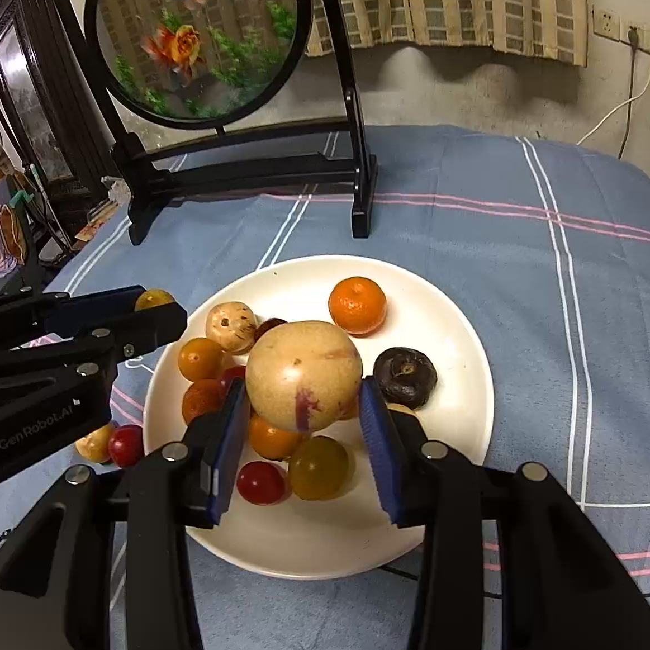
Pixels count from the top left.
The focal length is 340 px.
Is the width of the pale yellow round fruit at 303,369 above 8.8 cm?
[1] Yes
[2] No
[2] No
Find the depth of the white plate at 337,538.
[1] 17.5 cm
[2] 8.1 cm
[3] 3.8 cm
[1] 17.5 cm
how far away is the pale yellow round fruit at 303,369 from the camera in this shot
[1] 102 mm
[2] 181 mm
[1] 102 mm
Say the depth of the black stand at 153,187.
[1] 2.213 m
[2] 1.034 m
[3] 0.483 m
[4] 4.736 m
[3] 0.483 m
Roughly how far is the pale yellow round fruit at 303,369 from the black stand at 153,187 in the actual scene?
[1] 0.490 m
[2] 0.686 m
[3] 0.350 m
[1] 0.490 m
